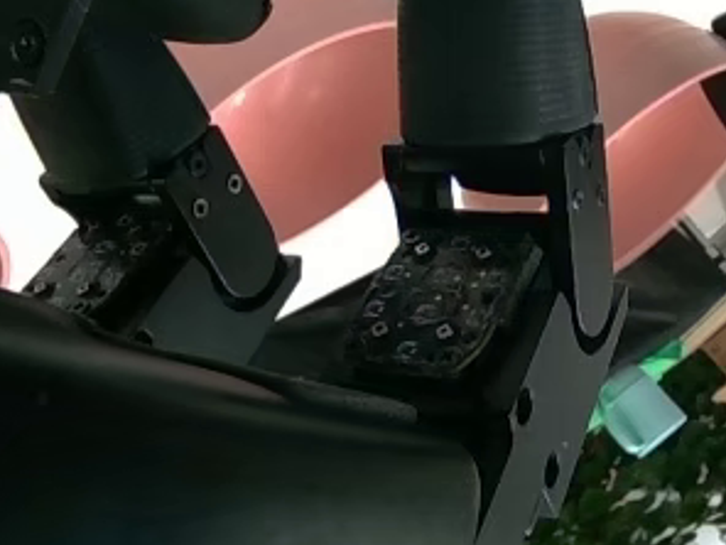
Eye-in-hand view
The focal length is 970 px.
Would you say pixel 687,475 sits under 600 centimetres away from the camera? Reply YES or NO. YES
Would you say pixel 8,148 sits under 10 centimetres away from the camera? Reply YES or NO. NO
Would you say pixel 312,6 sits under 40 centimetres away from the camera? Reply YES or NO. YES
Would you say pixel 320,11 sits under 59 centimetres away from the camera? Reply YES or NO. YES
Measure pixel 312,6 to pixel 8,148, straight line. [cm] 11 centimetres
